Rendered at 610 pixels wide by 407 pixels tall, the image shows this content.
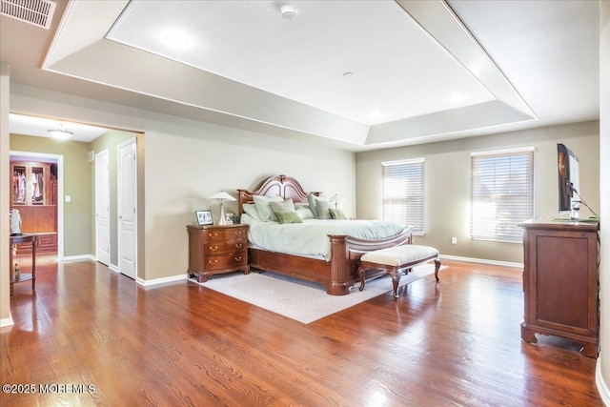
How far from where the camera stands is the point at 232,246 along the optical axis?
489 cm

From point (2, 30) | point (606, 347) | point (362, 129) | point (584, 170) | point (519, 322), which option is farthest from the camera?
point (362, 129)

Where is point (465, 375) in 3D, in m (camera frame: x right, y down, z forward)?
(1.04, 1.11, 2.06)

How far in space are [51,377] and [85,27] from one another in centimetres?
257

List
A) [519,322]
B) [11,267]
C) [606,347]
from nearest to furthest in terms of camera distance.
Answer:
[606,347]
[519,322]
[11,267]

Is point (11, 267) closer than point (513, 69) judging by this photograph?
No

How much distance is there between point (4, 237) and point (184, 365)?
7.01ft

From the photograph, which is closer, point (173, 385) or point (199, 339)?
point (173, 385)

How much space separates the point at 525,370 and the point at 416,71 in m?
3.16

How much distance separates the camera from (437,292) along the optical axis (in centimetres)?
400

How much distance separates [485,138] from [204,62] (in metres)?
5.04

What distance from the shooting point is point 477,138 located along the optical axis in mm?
5980

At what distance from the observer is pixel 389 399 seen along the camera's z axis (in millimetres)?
1810

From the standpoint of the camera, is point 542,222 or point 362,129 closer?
point 542,222

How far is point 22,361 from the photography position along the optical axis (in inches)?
88.1

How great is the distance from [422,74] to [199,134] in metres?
3.29

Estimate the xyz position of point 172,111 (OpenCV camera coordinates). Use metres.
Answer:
(-1.85, -1.27, 4.43)

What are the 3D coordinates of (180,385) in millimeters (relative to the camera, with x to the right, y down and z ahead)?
(-767, 1123, 1966)

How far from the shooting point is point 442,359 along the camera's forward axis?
7.44 ft

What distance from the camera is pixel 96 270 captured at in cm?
545

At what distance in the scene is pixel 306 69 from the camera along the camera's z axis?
3.72 metres

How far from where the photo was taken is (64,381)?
6.59ft

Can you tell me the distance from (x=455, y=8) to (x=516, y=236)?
4.75 meters
